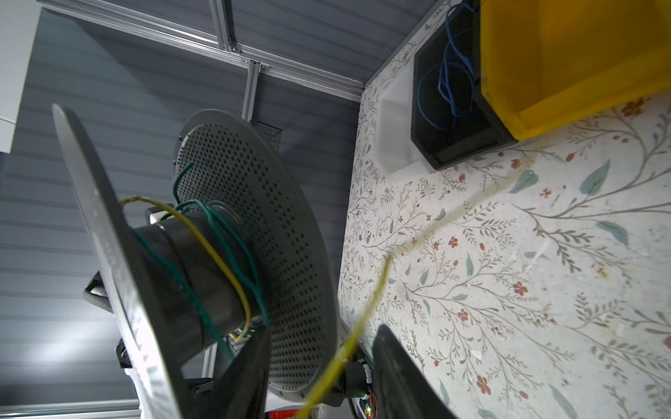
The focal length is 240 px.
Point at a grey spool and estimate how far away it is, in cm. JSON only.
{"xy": [238, 173], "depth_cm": 12.7}
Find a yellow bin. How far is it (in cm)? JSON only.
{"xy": [571, 57], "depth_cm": 24.2}
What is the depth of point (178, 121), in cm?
71.4
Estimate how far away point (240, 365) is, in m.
0.07
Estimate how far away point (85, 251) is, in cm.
64.6
